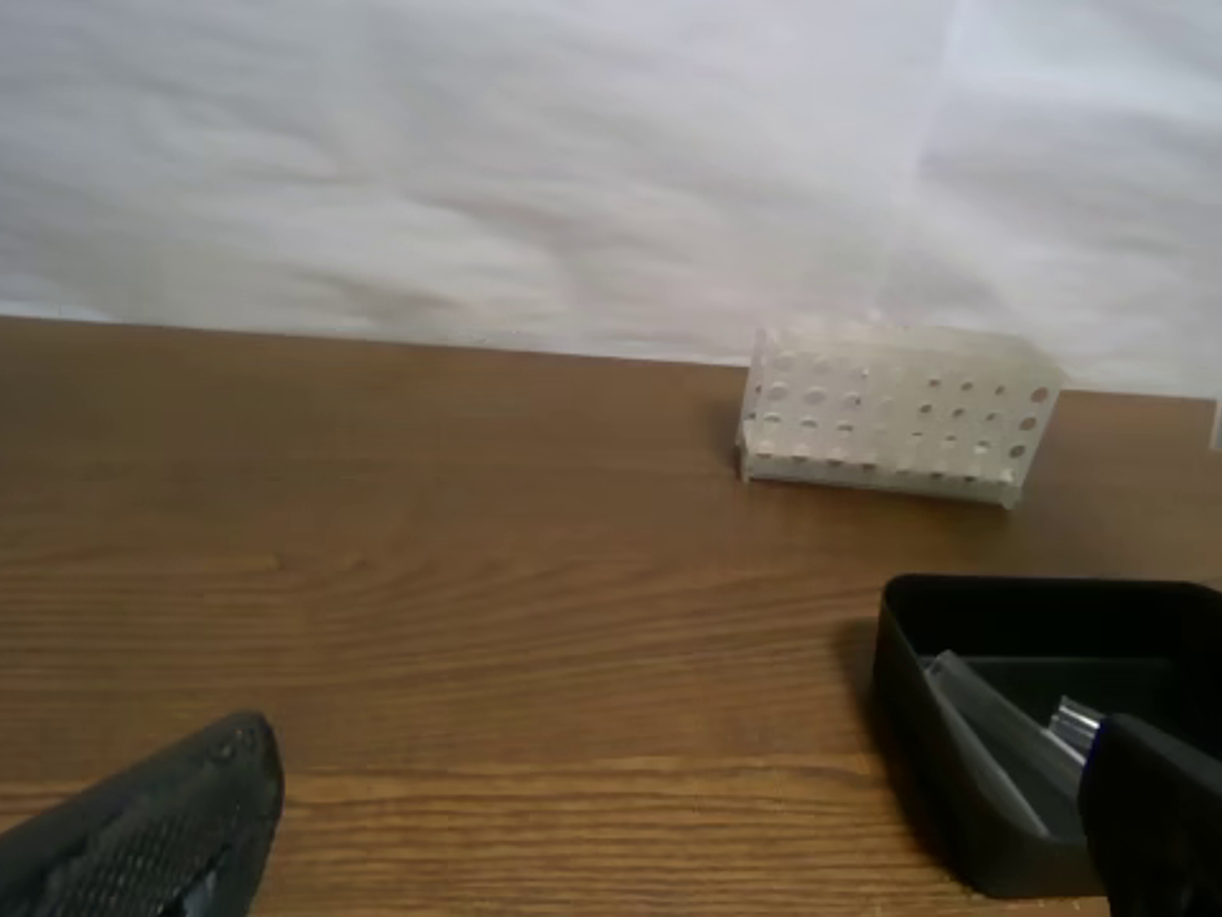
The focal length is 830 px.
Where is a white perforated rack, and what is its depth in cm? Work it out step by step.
Pixel: (887, 408)
Edges: (748, 395), (1044, 424)
Size in pixels = √((1044 − 748)² + (424 − 395)²) = 297 px
Physical size ≈ 19.0 cm
Distance = focal length × physical size / size in pixels = 830 × 19.0 / 297 = 53.1 cm
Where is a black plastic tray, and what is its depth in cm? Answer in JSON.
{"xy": [1154, 650], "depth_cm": 39.8}
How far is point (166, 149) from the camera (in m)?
0.53
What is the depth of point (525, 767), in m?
0.31
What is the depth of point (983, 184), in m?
0.61
